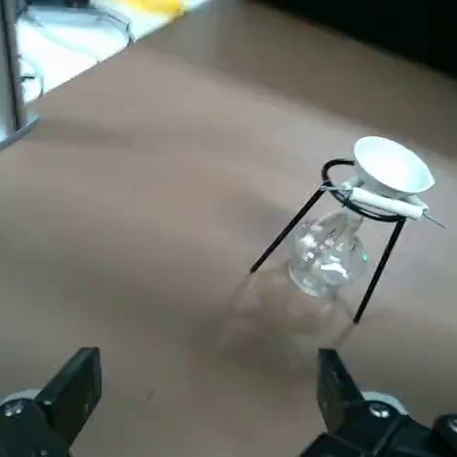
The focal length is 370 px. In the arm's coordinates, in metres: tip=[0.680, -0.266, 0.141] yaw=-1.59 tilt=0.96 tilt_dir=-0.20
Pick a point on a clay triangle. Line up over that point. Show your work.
Clay triangle: pixel (384, 199)
Spot straight below the gripper: (169, 450)
Error right in the picture ~ 0.123 m
Error up in the picture ~ 0.141 m
Picture right, in the arm's axes = (cos(yaw), sin(yaw)) = (cos(-1.59), sin(-1.59)) = (-0.019, -1.000)
Picture up, in the arm's axes = (-sin(yaw), cos(yaw)) = (1.000, -0.019)
Move = error right * picture right + error up * picture up = 0.123 * (-0.019, -1.000) + 0.141 * (1.000, -0.019) = (0.139, -0.126) m
Target = tip + move = (0.680, -0.266) + (0.139, -0.126) = (0.819, -0.392) m
Distance to move = sqrt(0.139**2 + (-0.126)**2) = 0.188 m
Lined up already (within 0.02 m)? 0.188 >= 0.02, so no
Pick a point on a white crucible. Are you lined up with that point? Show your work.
White crucible: pixel (391, 167)
Spot straight below the gripper: (169, 450)
Error right in the picture ~ 0.131 m
Error up in the picture ~ 0.167 m
Picture right, in the arm's axes = (cos(yaw), sin(yaw)) = (cos(-1.59), sin(-1.59)) = (-0.019, -1.000)
Picture up, in the arm's axes = (-sin(yaw), cos(yaw)) = (1.000, -0.019)
Move = error right * picture right + error up * picture up = 0.131 * (-0.019, -1.000) + 0.167 * (1.000, -0.019) = (0.165, -0.134) m
Target = tip + move = (0.680, -0.266) + (0.165, -0.134) = (0.845, -0.400) m
Distance to move = sqrt(0.165**2 + (-0.134)**2) = 0.213 m
Lined up (within 0.02 m)? 0.213 >= 0.02, so no
